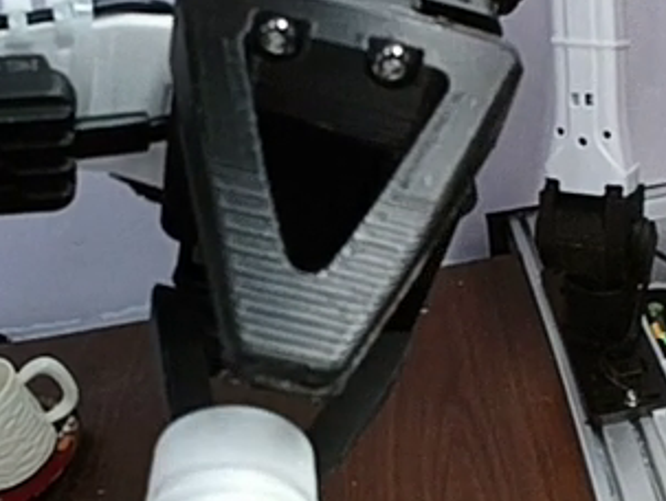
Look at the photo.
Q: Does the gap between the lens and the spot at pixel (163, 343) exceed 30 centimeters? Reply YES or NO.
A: NO
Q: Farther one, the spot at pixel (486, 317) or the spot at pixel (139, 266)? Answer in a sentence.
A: The spot at pixel (139, 266) is the farther one.
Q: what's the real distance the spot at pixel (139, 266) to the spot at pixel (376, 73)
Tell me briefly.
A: Looks like 73.1 centimeters.
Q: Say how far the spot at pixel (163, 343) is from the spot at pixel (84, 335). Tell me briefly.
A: 66.9 centimeters
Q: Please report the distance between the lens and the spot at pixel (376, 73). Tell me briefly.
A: Roughly 13.4 centimeters.
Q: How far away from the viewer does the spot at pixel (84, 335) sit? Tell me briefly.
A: Approximately 78.5 centimeters.
